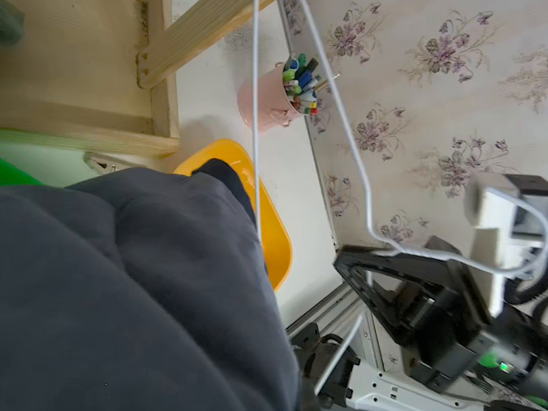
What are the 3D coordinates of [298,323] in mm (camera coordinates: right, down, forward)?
(50, 222, 697)

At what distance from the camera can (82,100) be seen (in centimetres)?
45.3

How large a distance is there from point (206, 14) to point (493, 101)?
53.6 centimetres

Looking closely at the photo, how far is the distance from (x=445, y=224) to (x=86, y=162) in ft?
2.21

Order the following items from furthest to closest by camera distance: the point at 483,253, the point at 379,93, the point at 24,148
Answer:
the point at 379,93
the point at 24,148
the point at 483,253

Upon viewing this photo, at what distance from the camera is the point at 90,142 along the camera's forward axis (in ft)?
1.40

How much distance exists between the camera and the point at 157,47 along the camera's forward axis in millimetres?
471

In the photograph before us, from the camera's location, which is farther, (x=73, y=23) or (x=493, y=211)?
(x=73, y=23)

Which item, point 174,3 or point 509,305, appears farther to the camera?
point 174,3

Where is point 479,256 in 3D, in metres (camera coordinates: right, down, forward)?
(0.147, 0.034, 0.241)

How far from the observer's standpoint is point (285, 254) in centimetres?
60.8

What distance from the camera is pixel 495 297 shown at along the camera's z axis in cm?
22.6

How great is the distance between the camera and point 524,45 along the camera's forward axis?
1.888 feet

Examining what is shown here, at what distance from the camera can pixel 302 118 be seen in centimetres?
78.5

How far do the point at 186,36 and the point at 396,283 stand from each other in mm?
356

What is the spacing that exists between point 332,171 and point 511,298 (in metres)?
0.64

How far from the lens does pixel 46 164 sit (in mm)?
420

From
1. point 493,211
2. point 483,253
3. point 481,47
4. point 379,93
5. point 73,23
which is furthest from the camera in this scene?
point 379,93

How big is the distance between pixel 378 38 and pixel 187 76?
426 millimetres

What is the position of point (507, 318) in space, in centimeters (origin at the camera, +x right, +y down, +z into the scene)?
(16.9, 7.6, 24.3)

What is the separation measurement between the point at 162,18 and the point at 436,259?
472 millimetres

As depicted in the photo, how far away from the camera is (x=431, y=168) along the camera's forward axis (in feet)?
2.36

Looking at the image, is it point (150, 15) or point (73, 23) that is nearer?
point (73, 23)
